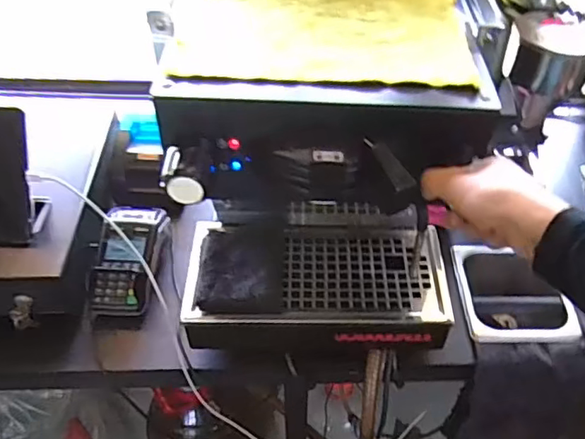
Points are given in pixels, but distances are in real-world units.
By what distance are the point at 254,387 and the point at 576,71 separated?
2.788 feet

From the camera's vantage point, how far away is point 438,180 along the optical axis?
47.9 centimetres

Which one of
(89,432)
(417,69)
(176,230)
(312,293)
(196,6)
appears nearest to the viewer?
(417,69)

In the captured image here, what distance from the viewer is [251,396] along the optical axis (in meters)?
1.19

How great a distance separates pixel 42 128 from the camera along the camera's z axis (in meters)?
1.26

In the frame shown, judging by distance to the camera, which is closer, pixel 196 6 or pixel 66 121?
pixel 196 6

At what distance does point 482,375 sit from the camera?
73.1 centimetres

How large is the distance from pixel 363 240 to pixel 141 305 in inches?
12.31

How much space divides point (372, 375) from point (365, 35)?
41.2 cm

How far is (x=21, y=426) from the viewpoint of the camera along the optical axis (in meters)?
1.26

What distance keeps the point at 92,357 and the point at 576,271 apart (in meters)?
0.60

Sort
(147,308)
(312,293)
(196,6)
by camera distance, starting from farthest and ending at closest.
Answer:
(147,308) > (312,293) > (196,6)

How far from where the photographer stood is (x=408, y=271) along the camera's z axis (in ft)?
2.34

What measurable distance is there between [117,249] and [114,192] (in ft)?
0.44

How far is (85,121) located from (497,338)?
1.02 meters

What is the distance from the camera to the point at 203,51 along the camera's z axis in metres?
0.54

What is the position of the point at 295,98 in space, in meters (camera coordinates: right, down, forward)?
(0.004, -0.106, 0.507)

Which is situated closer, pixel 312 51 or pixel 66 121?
pixel 312 51

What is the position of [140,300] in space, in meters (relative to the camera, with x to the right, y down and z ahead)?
(-0.203, 0.110, 0.774)

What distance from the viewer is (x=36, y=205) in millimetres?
787

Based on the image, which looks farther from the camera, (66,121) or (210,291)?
(66,121)

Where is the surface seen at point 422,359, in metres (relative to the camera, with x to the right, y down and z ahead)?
(0.181, 0.194, 0.753)

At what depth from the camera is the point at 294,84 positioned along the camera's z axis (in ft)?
1.67
